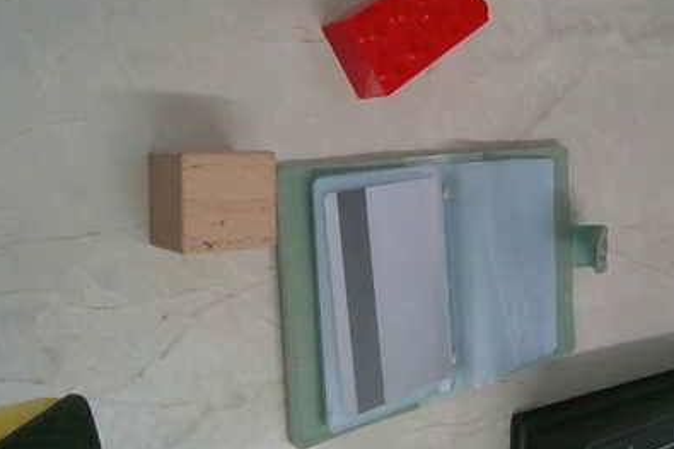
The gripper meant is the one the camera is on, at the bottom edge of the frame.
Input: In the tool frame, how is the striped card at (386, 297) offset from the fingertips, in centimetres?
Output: left by 1.3, down by 8.3, forward by 14.8
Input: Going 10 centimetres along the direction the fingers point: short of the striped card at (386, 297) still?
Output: yes
